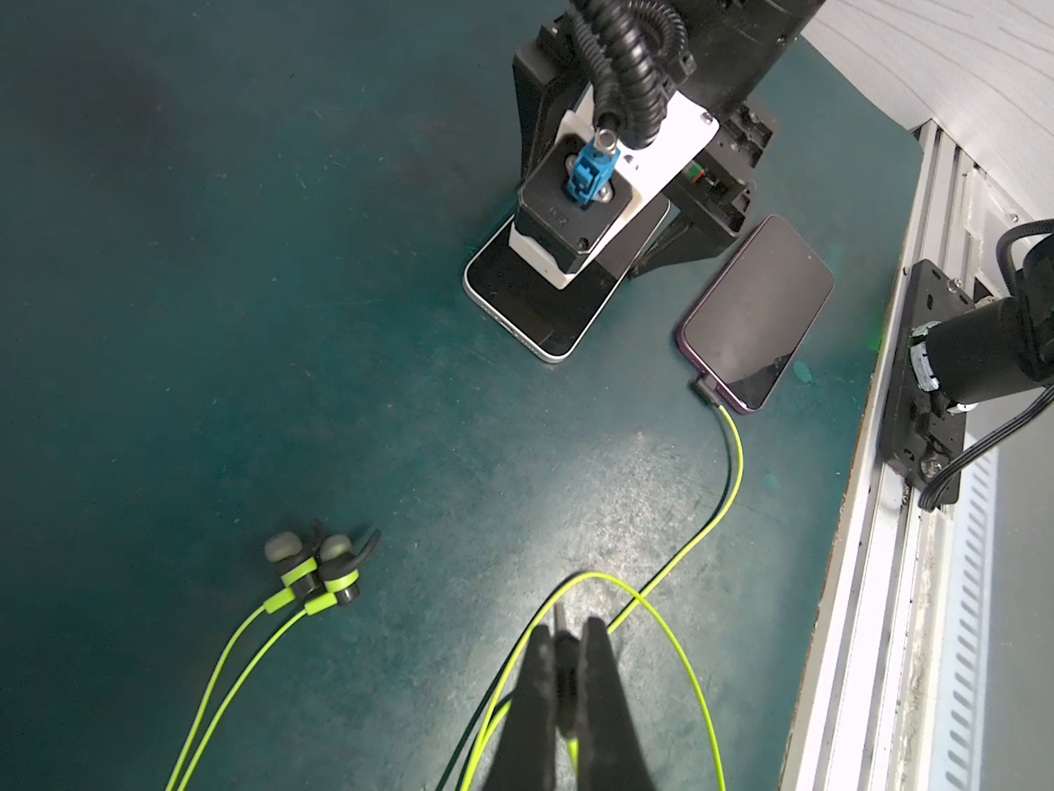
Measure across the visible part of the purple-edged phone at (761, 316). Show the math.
Physical span ≈ 7.5 cm
Edge pixels: (715, 279), (798, 345)
Span in the image = √((798 - 715)² + (345 - 279)²) = 106 px
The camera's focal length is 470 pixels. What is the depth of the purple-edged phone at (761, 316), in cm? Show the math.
Distance from the camera = focal length × physical span / span in the image = 470 × 7.5 / 106 = 33.3 cm
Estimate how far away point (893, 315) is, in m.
0.38
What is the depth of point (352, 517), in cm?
20.1
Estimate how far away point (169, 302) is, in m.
0.20
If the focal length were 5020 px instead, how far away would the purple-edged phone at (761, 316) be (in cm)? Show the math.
Distance from the camera = focal length × physical span / span in the image = 5020 × 7.5 / 106 = 355.2 cm
